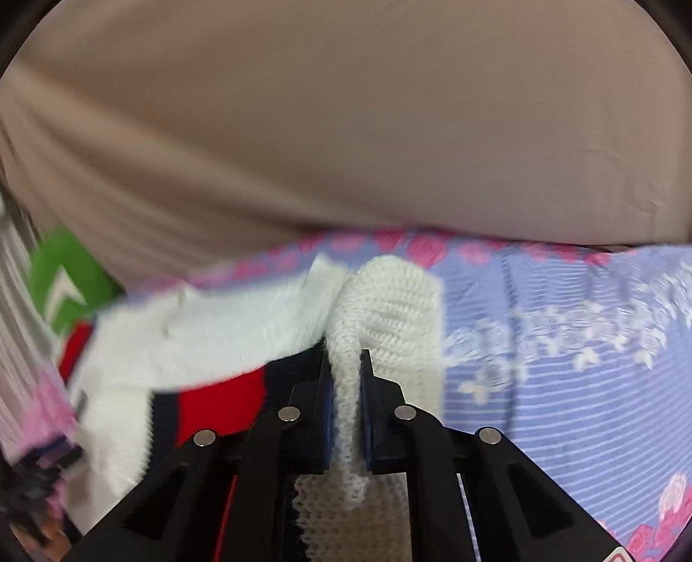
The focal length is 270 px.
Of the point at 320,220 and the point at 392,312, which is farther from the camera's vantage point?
the point at 320,220

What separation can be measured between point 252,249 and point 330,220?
0.131 m

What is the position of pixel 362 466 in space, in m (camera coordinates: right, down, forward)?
(0.006, 0.072, 0.090)

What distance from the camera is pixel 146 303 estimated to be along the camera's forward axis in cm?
33.1

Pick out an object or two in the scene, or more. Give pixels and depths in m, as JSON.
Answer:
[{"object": "sweater", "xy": [389, 305], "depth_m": 0.157}]

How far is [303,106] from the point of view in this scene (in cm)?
17.6

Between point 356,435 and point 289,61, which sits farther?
point 289,61

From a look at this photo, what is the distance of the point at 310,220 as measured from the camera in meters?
0.286

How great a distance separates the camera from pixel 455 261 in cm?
23.1

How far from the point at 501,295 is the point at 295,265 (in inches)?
7.84

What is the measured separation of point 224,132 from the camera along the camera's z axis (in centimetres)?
20.5

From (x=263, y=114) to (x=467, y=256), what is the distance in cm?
21.1

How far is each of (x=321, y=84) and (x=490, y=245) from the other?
0.192m

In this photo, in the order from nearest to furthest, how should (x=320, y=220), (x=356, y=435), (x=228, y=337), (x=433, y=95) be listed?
(x=356, y=435), (x=433, y=95), (x=228, y=337), (x=320, y=220)

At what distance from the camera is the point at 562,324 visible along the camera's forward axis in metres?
0.152

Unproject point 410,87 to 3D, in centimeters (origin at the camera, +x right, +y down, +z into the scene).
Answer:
(4.2, -12.9, 14.8)

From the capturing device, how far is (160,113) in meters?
0.188

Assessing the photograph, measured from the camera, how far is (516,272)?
0.197m
